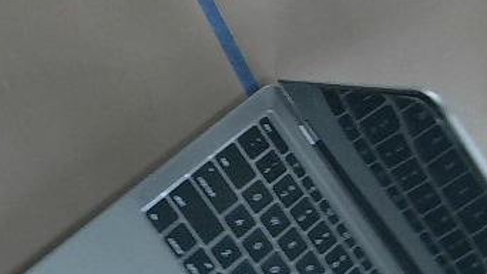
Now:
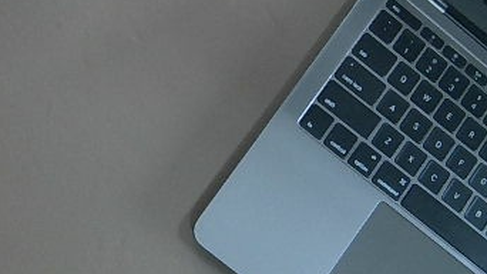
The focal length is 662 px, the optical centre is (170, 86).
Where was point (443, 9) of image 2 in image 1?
[313, 141]
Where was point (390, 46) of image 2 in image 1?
[253, 162]
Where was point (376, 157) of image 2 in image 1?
[210, 266]
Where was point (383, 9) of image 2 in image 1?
[256, 125]
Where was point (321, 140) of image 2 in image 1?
[161, 234]
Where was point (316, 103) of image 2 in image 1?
[166, 197]
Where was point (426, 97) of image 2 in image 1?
[274, 220]
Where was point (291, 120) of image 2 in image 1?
[137, 207]
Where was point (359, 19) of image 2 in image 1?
[230, 128]
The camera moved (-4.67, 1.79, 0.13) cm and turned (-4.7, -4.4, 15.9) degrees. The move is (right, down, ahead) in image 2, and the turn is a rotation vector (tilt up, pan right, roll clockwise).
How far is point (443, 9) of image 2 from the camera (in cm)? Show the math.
Same point in image 1: (313, 141)
Lens distortion: small
Corrected for the turn = (313, 141) rotated by (4.7, 4.4, -15.9) degrees = (369, 39)
Shift in x = 369 - 443 = -74 px
Pixels from centre = 369 - 170 = 199 px
Depth = (focal length * move right - pixels from centre * move ahead) / shift = (662 * (-4.67) - 199 * 0.13) / (-74) = (-3091.54 - 25.87) / (-74) = -3117.41 / (-74) = 42.1 cm
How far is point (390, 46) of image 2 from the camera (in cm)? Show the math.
Same point in image 1: (253, 162)
Lens distortion: small
Corrected for the turn = (253, 162) rotated by (4.7, 4.4, -15.9) degrees = (315, 76)
Shift in x = 315 - 390 = -75 px
Pixels from centre = 315 - 170 = 145 px
Depth = (focal length * move right - pixels from centre * move ahead) / shift = (662 * (-4.67) - 145 * 0.13) / (-75) = (-3091.54 - 18.85) / (-75) = -3110.39 / (-75) = 41.5 cm
